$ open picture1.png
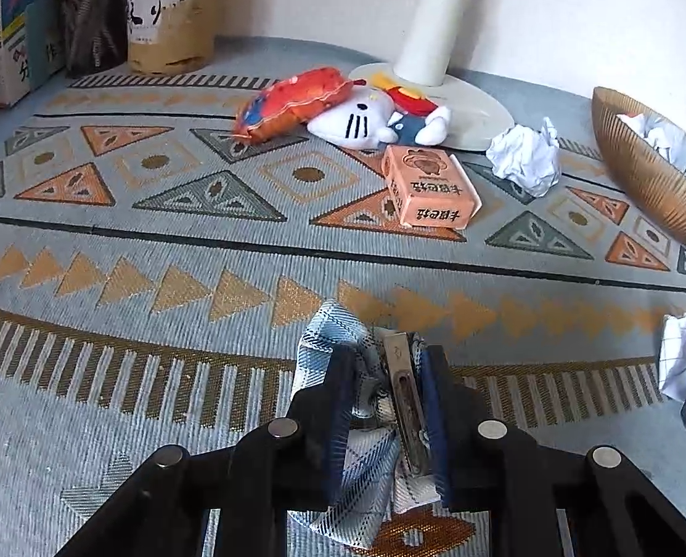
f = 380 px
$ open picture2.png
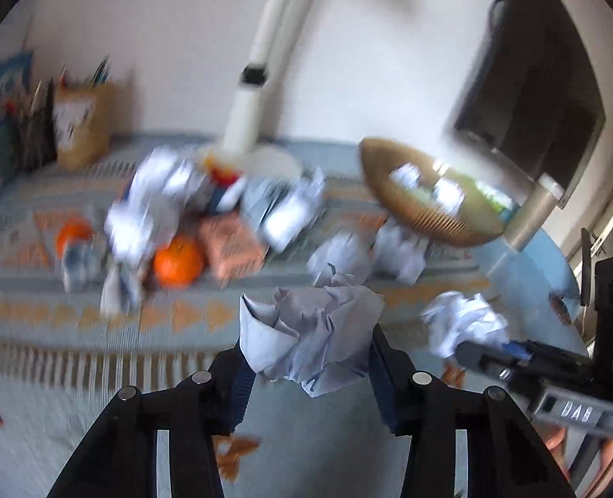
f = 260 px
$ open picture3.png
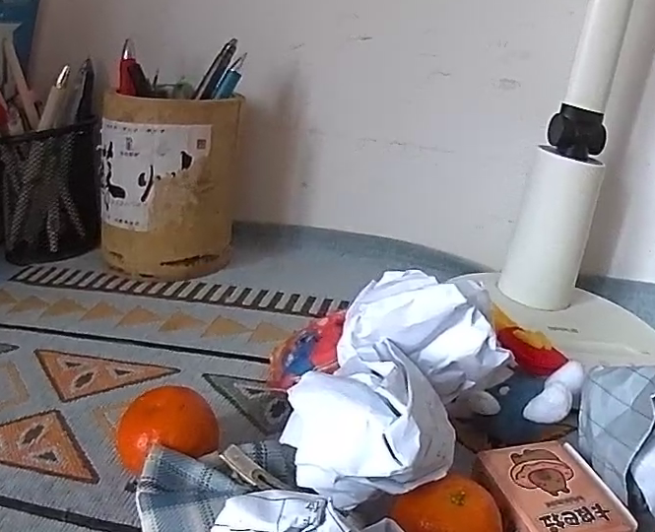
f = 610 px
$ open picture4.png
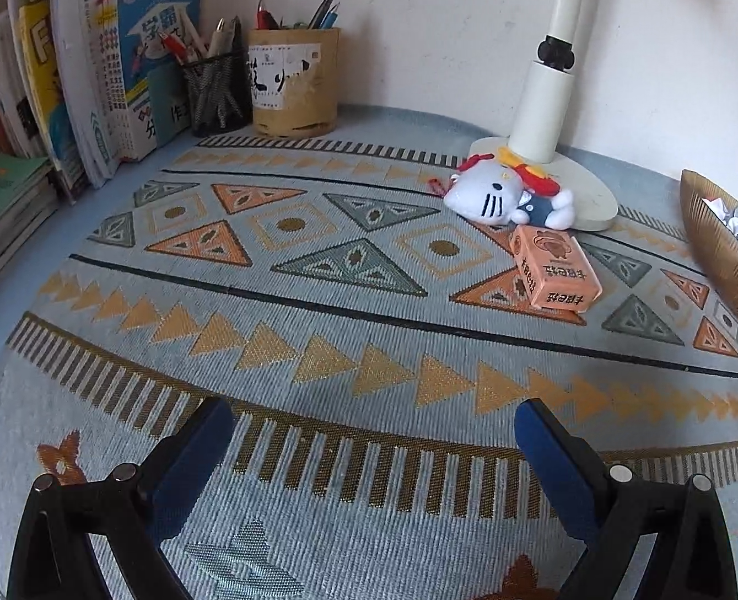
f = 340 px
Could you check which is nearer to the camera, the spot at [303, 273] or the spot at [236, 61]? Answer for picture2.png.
The spot at [303, 273].

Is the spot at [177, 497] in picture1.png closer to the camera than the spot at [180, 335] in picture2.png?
Yes.

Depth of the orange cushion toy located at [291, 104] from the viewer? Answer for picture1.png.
Roughly 21.6 cm.

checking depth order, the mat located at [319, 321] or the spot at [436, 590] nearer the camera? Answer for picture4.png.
The spot at [436, 590].

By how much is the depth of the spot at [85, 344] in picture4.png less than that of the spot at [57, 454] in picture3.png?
8.6 cm.

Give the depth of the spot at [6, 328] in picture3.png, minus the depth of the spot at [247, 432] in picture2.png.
19.9 cm.

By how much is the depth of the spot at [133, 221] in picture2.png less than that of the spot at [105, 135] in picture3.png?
23.0 cm.

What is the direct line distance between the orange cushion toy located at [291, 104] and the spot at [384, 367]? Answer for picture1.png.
Roughly 17.2 cm.

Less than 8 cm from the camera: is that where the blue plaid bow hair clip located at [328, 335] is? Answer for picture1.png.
No.

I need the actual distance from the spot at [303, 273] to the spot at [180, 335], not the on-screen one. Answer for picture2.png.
Roughly 12.1 cm.

